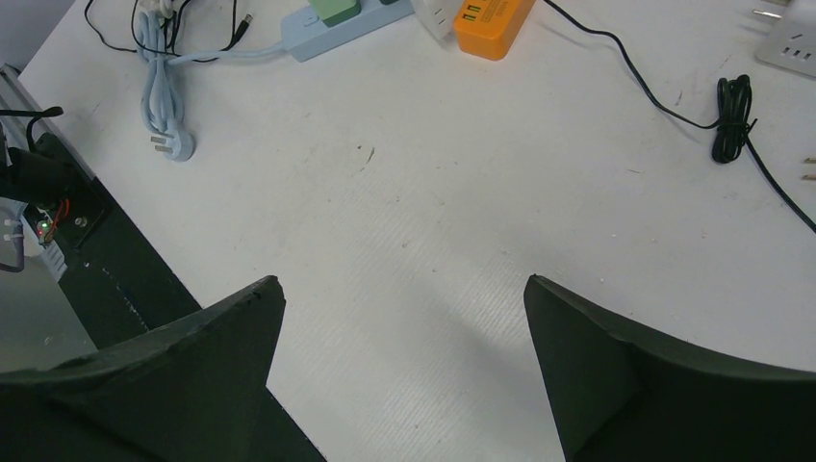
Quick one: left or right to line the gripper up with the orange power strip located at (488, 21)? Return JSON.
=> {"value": "right"}
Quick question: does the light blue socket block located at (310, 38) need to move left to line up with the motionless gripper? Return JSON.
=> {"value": false}
